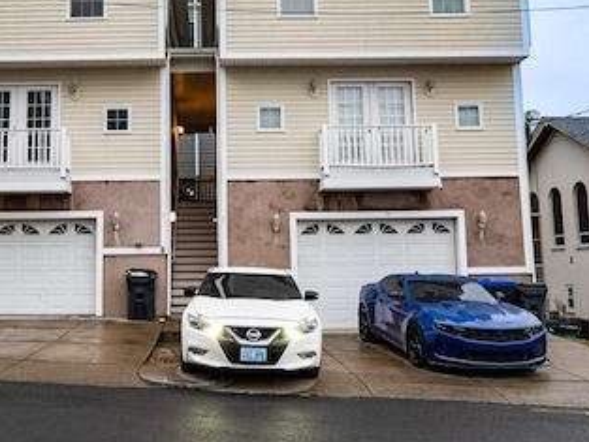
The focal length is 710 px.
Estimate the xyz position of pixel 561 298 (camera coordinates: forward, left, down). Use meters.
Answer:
(27.00, -9.39, 2.67)

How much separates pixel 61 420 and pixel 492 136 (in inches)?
494

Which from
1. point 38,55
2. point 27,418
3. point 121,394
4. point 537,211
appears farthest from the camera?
point 537,211

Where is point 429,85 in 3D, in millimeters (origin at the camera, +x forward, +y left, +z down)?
(16525, -3044, -3103)

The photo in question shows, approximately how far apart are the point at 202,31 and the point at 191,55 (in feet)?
21.1

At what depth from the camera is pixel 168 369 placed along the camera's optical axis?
10.1 metres

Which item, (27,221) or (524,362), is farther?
(27,221)

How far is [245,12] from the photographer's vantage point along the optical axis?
1567 centimetres

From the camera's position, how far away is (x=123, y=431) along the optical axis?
6479mm

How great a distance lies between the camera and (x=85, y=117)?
51.0 feet

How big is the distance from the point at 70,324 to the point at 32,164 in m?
3.53

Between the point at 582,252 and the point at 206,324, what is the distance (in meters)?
19.4

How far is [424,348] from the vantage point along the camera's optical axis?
11.0 m

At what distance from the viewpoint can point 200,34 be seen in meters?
23.5

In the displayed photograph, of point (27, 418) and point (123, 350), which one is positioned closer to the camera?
point (27, 418)

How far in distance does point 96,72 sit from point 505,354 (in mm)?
10353

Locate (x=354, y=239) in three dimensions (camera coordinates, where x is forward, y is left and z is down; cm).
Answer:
(1618, -130, 40)

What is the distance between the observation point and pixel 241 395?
869cm

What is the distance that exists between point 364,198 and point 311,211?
1.22 meters

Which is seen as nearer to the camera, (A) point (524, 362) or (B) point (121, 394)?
(B) point (121, 394)

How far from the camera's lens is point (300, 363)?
31.4 ft

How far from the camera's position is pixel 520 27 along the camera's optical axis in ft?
53.6

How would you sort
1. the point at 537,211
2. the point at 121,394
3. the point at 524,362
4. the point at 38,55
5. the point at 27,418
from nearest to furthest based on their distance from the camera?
1. the point at 27,418
2. the point at 121,394
3. the point at 524,362
4. the point at 38,55
5. the point at 537,211
